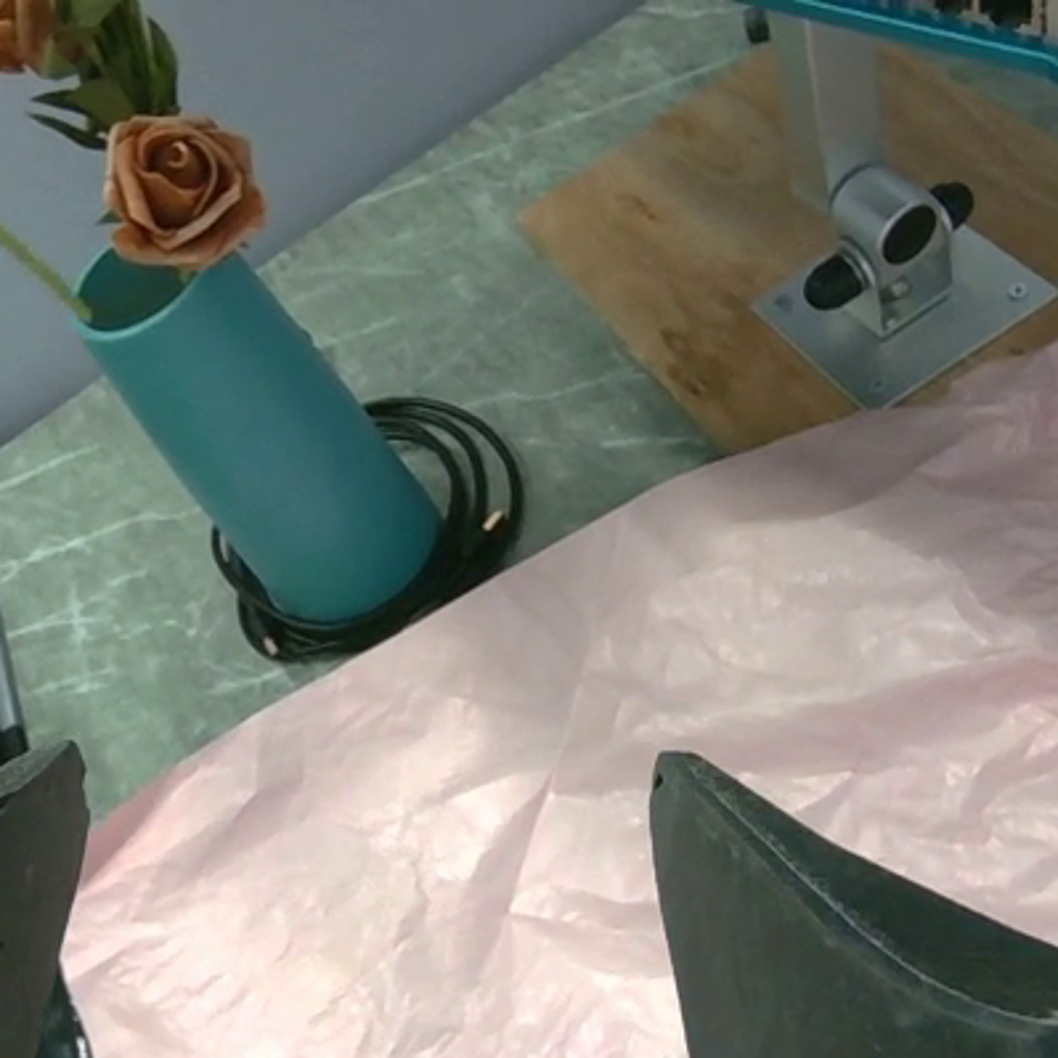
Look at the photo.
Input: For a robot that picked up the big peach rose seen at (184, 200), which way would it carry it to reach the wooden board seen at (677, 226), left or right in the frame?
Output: right
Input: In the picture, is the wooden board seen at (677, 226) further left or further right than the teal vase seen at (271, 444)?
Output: right
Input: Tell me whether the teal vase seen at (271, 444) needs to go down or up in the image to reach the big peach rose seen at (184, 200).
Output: up
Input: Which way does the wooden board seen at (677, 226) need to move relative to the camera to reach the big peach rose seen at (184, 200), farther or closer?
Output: closer
